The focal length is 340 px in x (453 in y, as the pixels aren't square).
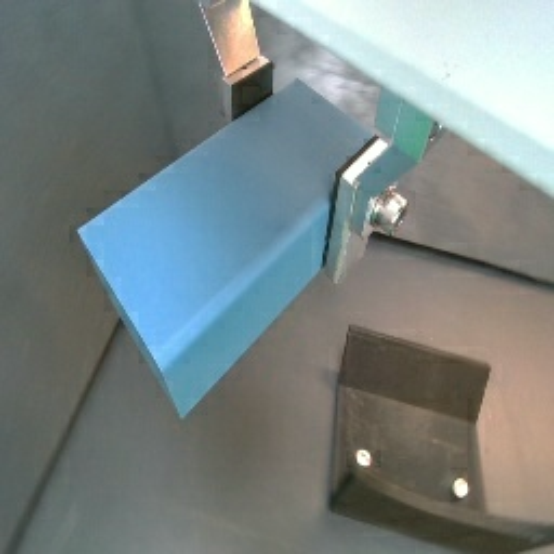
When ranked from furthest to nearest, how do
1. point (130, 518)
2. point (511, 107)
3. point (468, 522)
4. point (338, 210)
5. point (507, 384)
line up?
1. point (507, 384)
2. point (130, 518)
3. point (468, 522)
4. point (338, 210)
5. point (511, 107)

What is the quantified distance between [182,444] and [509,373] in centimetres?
30.4

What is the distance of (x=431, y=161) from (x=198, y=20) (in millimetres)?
288

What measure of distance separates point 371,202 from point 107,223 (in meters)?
0.092

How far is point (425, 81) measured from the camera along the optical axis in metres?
0.061

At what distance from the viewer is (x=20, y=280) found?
253 millimetres

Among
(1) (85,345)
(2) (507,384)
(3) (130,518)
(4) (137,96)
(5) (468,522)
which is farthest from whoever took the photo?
(4) (137,96)

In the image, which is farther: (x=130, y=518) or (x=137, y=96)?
(x=137, y=96)

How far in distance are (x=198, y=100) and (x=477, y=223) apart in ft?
1.088

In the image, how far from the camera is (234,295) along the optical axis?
0.108 meters

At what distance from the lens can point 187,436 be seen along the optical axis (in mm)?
273

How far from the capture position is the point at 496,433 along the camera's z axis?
292 mm

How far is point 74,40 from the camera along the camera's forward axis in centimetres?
31.9

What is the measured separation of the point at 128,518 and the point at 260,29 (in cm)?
37.7

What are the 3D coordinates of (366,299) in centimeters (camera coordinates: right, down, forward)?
(9.9, 1.6, 35.0)

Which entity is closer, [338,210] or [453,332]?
[338,210]

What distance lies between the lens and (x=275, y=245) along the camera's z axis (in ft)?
0.384

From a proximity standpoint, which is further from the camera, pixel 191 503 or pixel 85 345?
pixel 85 345

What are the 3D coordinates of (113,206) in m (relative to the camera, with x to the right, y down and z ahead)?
(-0.057, -0.020, 0.123)

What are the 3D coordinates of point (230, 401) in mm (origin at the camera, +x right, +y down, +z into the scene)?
(-34, 78, 289)

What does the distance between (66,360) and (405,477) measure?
10.95 inches

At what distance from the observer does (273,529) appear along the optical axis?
246 millimetres

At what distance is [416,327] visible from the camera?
1.109 ft
